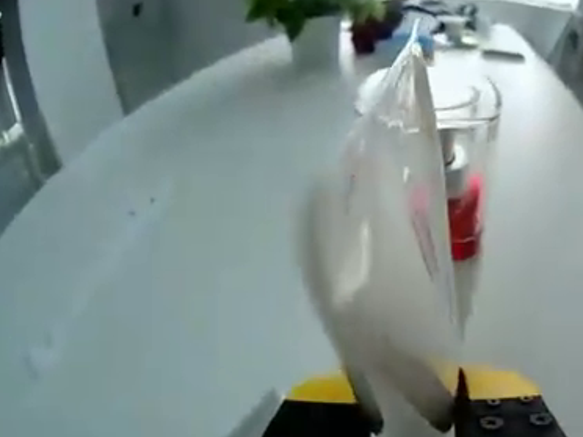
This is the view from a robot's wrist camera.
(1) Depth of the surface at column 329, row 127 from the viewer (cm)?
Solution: about 46.3 cm
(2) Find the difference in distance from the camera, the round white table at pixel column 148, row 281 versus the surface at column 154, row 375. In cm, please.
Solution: about 8.3 cm
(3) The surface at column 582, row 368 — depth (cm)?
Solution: about 13.1 cm
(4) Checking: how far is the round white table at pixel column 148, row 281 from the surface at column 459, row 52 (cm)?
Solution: about 87.1 cm
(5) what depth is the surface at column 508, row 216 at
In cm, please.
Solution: about 24.9 cm
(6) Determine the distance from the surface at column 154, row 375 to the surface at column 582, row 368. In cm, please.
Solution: about 30.3 cm
